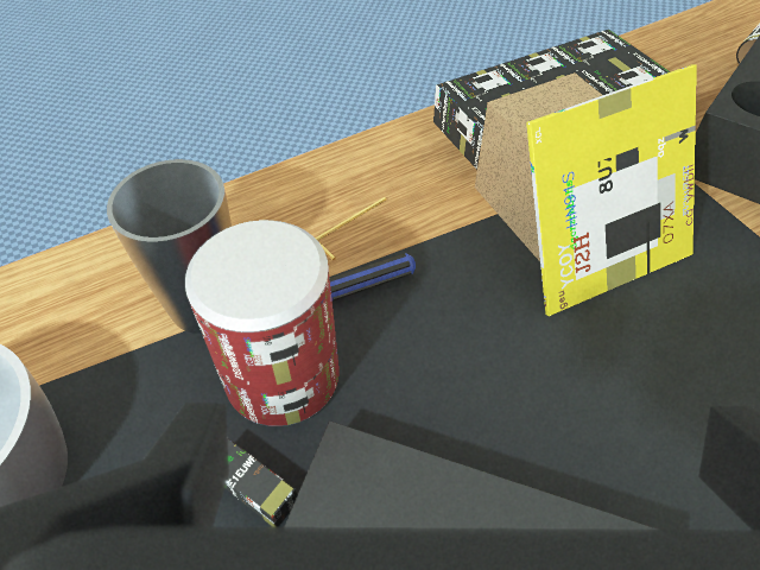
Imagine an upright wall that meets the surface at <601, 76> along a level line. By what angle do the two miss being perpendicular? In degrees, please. 0
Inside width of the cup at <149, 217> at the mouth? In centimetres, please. 6.2
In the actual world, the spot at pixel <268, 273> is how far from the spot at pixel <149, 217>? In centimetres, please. 12.9
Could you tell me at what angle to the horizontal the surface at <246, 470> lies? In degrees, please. 0
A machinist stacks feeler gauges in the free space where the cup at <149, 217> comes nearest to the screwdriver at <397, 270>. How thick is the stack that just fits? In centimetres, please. 2.0
